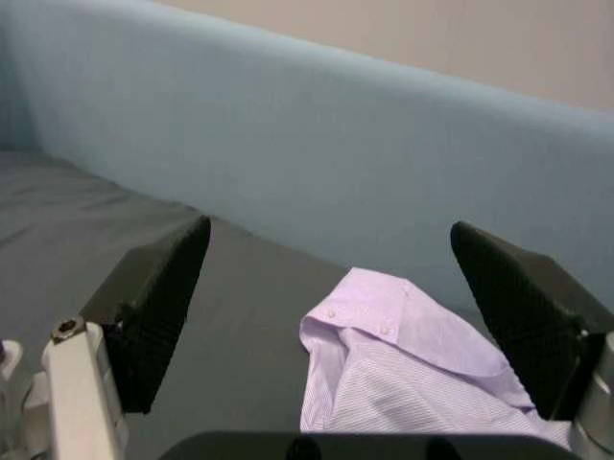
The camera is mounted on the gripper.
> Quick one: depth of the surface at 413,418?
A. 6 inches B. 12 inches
B
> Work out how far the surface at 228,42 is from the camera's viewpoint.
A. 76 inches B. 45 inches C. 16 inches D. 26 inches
D
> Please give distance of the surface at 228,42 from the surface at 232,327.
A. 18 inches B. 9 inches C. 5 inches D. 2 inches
A
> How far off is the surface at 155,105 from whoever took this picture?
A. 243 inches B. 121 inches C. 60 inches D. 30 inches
D
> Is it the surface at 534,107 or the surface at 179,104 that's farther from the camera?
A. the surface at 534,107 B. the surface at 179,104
B
